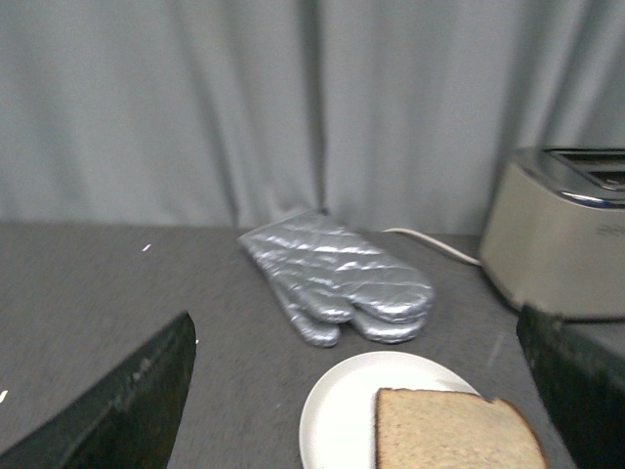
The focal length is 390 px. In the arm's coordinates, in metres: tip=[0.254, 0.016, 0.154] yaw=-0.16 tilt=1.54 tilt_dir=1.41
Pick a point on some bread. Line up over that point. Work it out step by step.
Bread: pixel (426, 429)
Where the gripper would land: below the picture
Error right in the picture ≈ 0.113 m
Error up in the picture ≈ 0.135 m
Picture right, in the arm's axes = (cos(yaw), sin(yaw)) = (cos(-0.16), sin(-0.16)) = (0.987, -0.159)
Picture up, in the arm's axes = (-sin(yaw), cos(yaw)) = (0.159, 0.987)
Move = error right × picture right + error up × picture up = 0.113 × (0.987, -0.159) + 0.135 × (0.159, 0.987) = (0.133, 0.115) m
Target = tip + move = (0.254, 0.016) + (0.133, 0.115) = (0.387, 0.131) m
Distance to move = √(0.133² + 0.115²) = 0.176 m
Lined up already (within 0.02 m)? 0.176 ≥ 0.02, so no
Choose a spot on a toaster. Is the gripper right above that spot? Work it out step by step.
Toaster: pixel (552, 244)
Where the gripper would land: below the picture
Error right in the picture ≈ 0.272 m
Error up in the picture ≈ 0.294 m
Picture right, in the arm's axes = (cos(yaw), sin(yaw)) = (cos(-0.16), sin(-0.16)) = (0.987, -0.159)
Picture up, in the arm's axes = (-sin(yaw), cos(yaw)) = (0.159, 0.987)
Move = error right × picture right + error up × picture up = 0.272 × (0.987, -0.159) + 0.294 × (0.159, 0.987) = (0.315, 0.247) m
Target = tip + move = (0.254, 0.016) + (0.315, 0.247) = (0.569, 0.263) m
Distance to move = √(0.315² + 0.247²) = 0.400 m
Lined up (within 0.02 m)? 0.400 ≥ 0.02, so no
